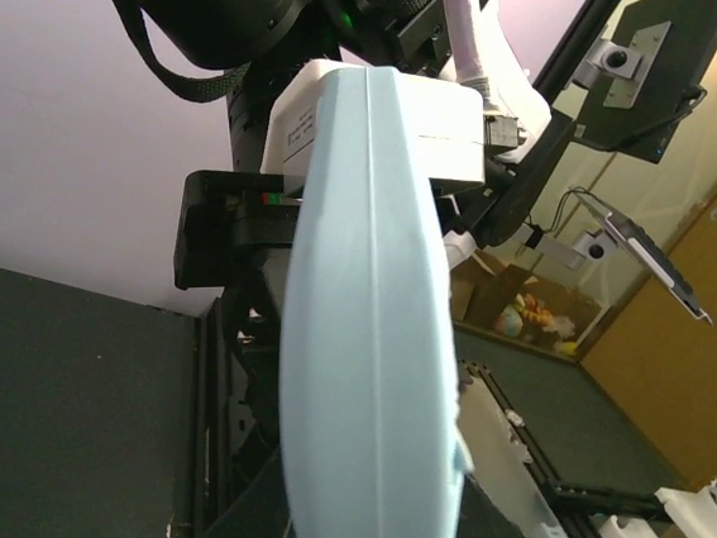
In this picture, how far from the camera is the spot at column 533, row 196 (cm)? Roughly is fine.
The camera is 44 cm from the spot at column 533, row 196.

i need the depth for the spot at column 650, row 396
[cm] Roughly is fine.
331 cm or so.

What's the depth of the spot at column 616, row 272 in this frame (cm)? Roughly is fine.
352 cm or so.

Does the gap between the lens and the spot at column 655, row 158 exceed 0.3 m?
yep

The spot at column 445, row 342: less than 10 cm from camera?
yep

